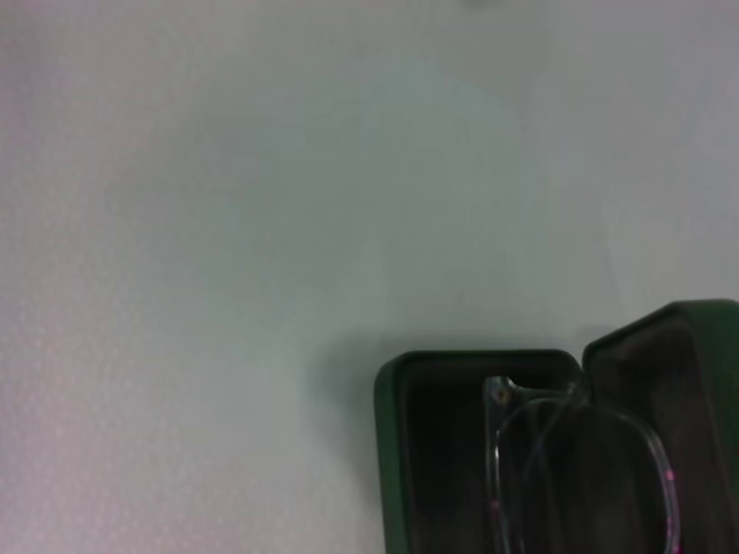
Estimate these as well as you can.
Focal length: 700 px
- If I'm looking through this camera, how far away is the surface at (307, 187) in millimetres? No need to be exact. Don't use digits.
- Two hundred thirty-eight millimetres
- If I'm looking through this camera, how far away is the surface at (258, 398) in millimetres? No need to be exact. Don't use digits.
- Two hundred eleven millimetres
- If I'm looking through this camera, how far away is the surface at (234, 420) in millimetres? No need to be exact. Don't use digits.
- Two hundred seven millimetres
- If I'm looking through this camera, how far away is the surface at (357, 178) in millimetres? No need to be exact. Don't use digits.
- Two hundred forty-six millimetres
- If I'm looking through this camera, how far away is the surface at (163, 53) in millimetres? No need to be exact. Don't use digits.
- Two hundred thirty-four millimetres
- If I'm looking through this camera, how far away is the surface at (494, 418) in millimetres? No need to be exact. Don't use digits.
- Two hundred seventeen millimetres
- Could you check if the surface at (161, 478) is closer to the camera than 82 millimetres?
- No
